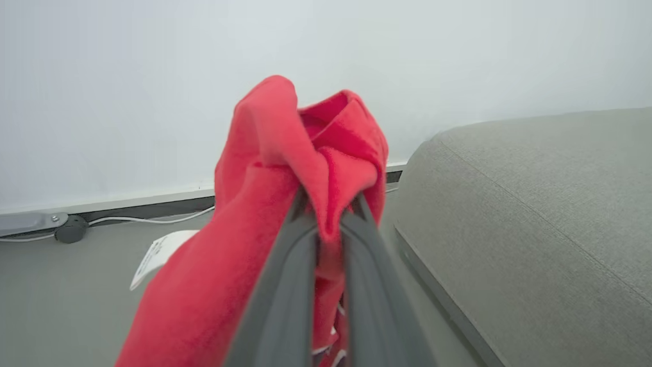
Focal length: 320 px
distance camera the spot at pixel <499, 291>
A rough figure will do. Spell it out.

forty-six centimetres

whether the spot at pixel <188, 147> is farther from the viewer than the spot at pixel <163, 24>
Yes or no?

yes

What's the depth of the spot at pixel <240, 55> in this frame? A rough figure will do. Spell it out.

sixty centimetres

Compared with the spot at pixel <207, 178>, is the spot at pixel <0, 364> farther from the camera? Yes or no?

no

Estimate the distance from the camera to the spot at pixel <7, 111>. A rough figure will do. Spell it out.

fifty centimetres

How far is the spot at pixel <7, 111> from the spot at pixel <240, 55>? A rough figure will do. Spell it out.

forty-two centimetres

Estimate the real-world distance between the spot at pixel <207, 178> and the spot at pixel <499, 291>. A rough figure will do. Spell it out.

sixty-three centimetres

